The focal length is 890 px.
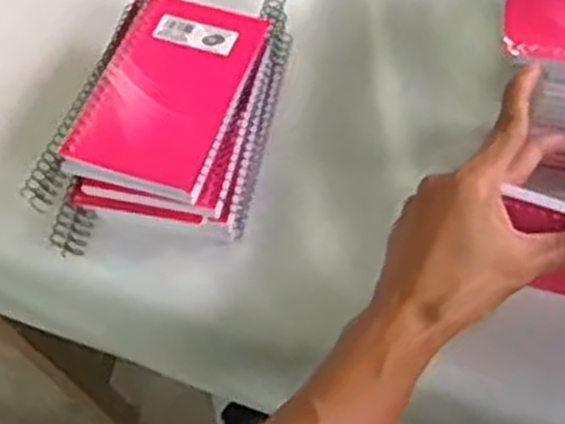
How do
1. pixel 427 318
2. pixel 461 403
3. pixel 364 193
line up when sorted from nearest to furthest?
pixel 427 318
pixel 461 403
pixel 364 193

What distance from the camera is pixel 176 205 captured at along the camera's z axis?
1.655 feet

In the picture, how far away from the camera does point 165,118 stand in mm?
517

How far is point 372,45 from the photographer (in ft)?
1.984

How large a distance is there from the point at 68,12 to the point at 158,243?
0.221 metres

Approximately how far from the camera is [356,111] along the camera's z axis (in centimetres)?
58.1

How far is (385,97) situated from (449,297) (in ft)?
0.659

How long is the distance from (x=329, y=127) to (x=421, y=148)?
0.201 feet

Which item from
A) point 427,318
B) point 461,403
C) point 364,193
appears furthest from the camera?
point 364,193

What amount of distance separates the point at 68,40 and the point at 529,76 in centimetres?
31.5

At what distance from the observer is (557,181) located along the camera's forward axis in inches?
21.70

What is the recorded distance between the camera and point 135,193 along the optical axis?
1.682 ft

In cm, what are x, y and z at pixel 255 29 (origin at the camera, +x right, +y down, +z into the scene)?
(-1.6, -11.3, 55.0)

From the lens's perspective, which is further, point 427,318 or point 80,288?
point 80,288

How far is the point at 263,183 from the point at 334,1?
0.162m

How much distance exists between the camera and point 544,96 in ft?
1.685

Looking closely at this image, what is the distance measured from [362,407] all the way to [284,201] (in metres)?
0.175

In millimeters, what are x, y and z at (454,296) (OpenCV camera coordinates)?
(82, 40, 421)

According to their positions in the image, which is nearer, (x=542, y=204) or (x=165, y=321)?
(x=542, y=204)

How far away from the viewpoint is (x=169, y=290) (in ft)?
1.679

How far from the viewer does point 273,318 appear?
1.665ft

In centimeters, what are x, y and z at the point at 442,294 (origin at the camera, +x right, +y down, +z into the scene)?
(7.7, 3.9, 42.0)

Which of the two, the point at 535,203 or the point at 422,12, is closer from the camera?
the point at 535,203
